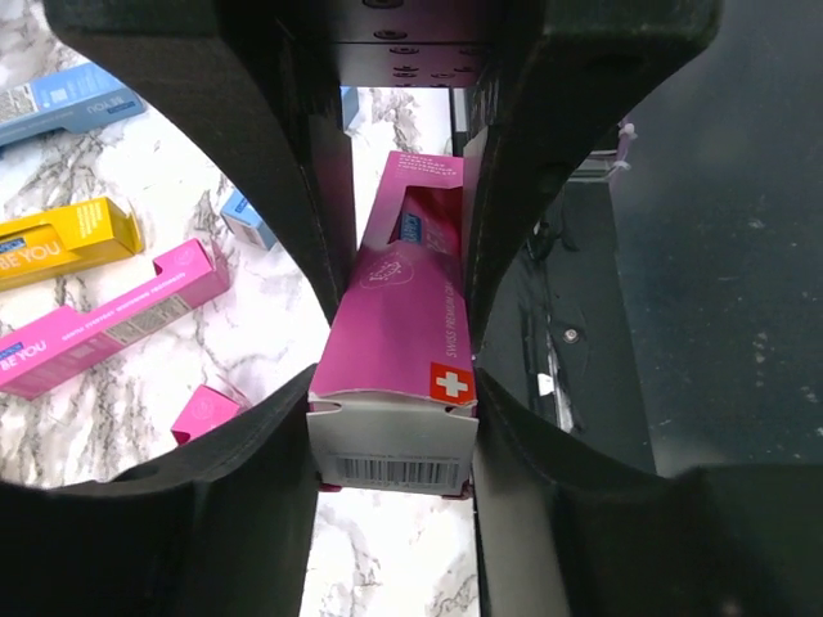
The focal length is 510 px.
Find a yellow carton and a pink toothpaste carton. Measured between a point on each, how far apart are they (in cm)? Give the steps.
Yellow carton: pixel (70, 238), depth ≈ 36.5 cm
Pink toothpaste carton: pixel (212, 405), depth ≈ 32.0 cm
Offset across the image ≈ 16.8 cm
Depth offset = 36.5 - 32.0 = 4.5 cm
Total distance = √(offset across the image² + depth offset²) = √(16.8² + 4.5²) = 17.4 cm
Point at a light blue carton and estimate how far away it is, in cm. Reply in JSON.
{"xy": [79, 99], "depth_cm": 41.1}
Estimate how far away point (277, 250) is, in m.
0.402
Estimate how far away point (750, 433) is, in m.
0.356
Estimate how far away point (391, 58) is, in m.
0.115
